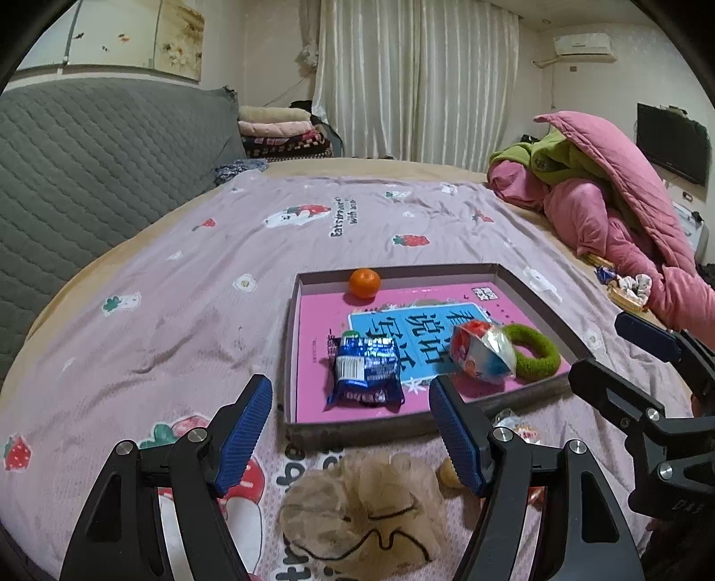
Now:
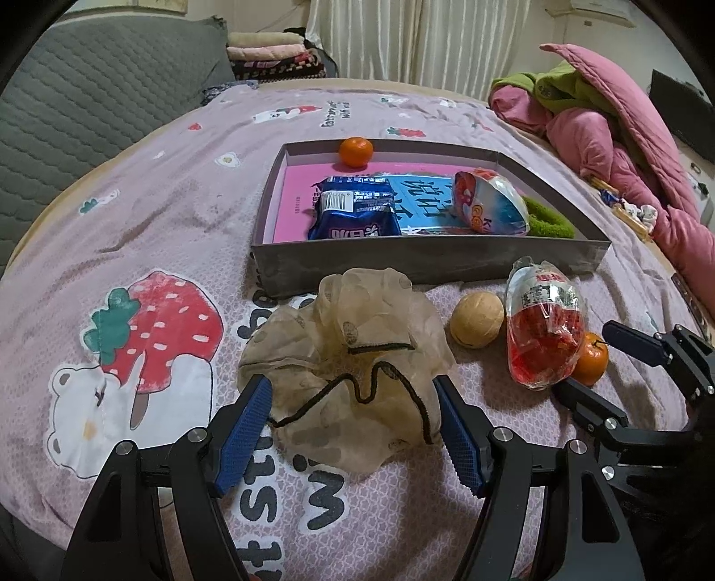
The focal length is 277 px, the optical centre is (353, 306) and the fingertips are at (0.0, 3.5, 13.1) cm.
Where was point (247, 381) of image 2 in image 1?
[288, 520]
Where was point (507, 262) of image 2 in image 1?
[493, 409]
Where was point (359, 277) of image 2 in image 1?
[374, 458]
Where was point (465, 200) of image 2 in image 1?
[460, 355]
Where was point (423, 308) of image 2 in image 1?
[420, 473]
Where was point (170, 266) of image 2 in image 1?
[207, 409]
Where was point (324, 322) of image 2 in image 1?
[348, 488]
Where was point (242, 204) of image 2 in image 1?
[264, 346]
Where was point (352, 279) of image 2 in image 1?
[368, 461]
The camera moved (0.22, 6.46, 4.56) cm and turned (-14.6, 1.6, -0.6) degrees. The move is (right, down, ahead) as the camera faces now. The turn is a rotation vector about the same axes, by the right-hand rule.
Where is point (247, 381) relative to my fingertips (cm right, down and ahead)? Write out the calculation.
In image 1: (288, 520)
Lens distortion: too large to triangulate
Estimated depth ≈ 11.2 cm
Right of the camera ≈ -4.7 cm
Down from the camera ≈ 3.3 cm
Offset = (right, down, depth) - fingertips = (-4.7, 3.3, 11.2) - (0.0, 3.5, 13.1) = (-4.7, -0.2, -1.9) cm
Is that point where the fingertips would close? maybe
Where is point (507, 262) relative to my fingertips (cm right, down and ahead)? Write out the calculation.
In image 1: (493, 409)
Lens distortion: too large to triangulate
Estimated depth ≈ 16.6 cm
Right of the camera ≈ 10.5 cm
Down from the camera ≈ -3.0 cm
Offset = (right, down, depth) - fingertips = (10.5, -3.0, 16.6) - (0.0, 3.5, 13.1) = (10.5, -6.5, 3.5) cm
Is that point where the fingertips would close? no
